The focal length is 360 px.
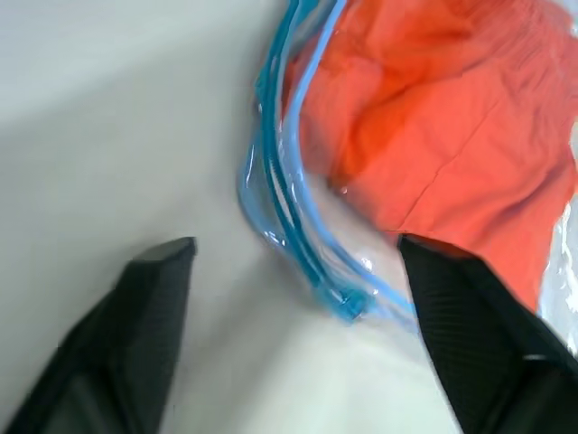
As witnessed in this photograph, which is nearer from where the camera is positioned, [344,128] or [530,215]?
[344,128]

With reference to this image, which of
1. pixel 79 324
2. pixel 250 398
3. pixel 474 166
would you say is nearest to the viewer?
pixel 79 324

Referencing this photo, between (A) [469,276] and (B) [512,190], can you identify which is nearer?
(A) [469,276]

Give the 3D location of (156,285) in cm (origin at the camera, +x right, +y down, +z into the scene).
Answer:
(-2.5, 1.3, 6.9)

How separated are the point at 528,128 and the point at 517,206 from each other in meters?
0.042

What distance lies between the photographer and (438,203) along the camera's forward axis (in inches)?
5.38

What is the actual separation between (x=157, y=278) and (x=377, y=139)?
0.284 feet

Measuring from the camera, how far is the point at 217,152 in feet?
0.373

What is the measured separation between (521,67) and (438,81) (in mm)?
75

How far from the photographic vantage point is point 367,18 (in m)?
0.124

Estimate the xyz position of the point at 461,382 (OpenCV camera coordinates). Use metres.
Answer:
(0.035, 0.033, 0.071)

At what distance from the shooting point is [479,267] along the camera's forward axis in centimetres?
7.2

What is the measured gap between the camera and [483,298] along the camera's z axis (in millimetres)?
65

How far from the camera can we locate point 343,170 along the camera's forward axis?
11.8 centimetres

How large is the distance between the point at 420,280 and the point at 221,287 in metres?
0.058

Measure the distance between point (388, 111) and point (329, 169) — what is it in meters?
0.032

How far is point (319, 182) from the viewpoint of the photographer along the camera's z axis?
119mm

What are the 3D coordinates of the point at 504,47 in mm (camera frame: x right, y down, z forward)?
(108, -83, 172)

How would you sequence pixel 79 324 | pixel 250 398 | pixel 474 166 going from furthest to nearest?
pixel 474 166 > pixel 250 398 > pixel 79 324

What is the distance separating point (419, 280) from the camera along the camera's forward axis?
0.090 metres

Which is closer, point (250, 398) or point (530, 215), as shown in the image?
point (250, 398)

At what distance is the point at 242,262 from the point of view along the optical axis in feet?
0.378
